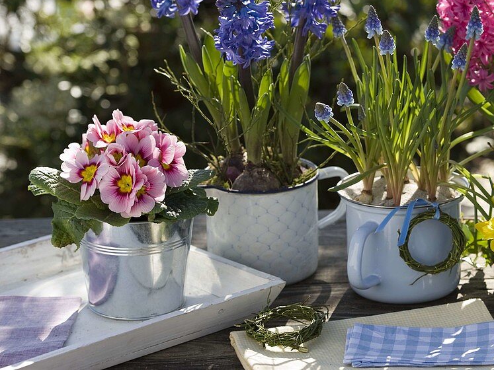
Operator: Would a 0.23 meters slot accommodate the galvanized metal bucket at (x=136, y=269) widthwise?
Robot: Yes
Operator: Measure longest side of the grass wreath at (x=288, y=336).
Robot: 0.09 meters
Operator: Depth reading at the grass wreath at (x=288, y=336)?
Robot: 1.20 meters
